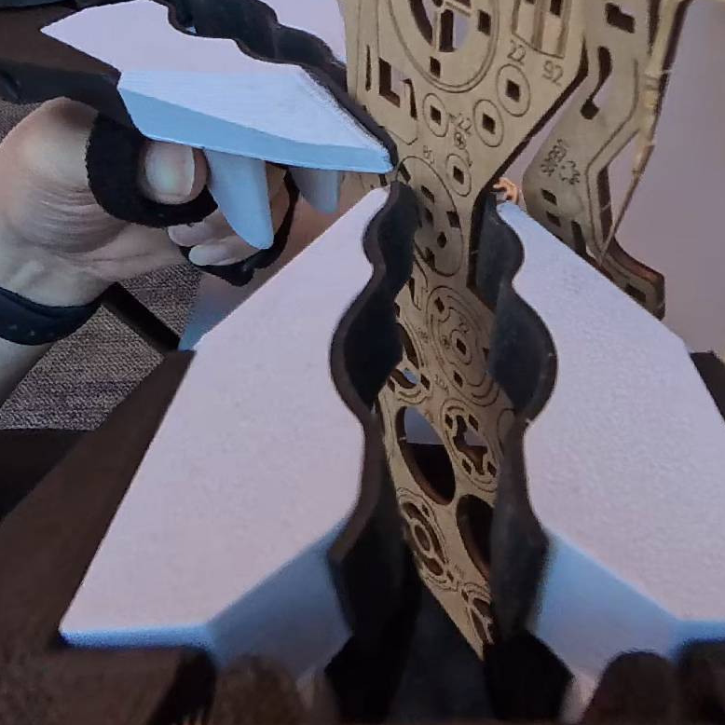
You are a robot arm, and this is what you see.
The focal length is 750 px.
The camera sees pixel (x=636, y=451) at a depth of 0.079 meters.
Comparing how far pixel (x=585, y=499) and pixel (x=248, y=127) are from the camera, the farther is pixel (x=248, y=127).
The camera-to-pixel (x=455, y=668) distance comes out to 0.214 meters.
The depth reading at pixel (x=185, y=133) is 0.165 meters.
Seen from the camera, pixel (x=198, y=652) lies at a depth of 0.069 meters.
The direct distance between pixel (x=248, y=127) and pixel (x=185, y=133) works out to 0.019 meters.
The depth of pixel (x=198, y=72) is 0.159 meters.
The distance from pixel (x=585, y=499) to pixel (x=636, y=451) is 0.009 meters.
